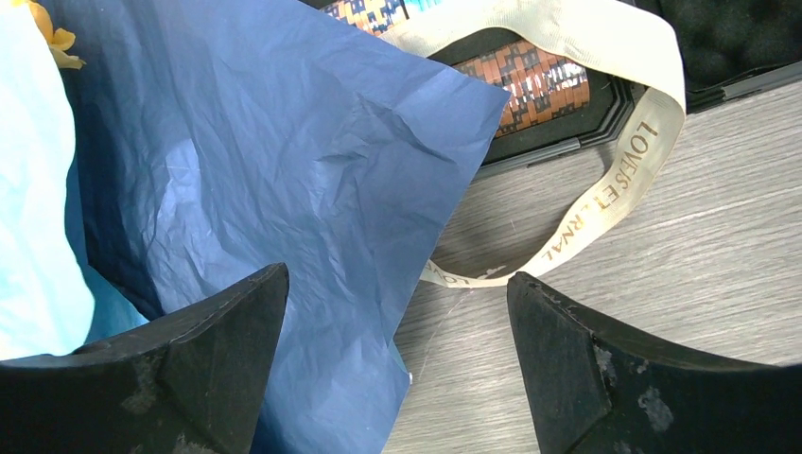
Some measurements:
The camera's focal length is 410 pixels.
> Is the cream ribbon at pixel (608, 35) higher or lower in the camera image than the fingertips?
higher
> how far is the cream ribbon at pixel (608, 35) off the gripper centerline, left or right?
83mm right
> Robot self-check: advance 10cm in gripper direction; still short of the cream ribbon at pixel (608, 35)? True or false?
false
